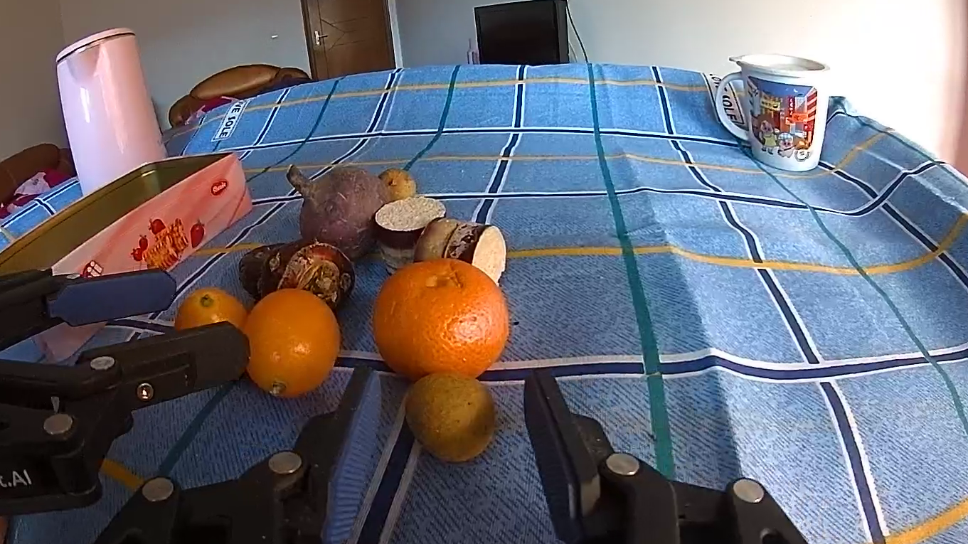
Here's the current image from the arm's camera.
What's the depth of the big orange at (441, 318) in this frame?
Estimated at 5.2 in.
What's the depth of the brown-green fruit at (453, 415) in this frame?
Estimated at 4.4 in.
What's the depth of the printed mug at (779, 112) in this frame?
Estimated at 11.0 in.
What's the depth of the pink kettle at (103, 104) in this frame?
Estimated at 14.9 in.
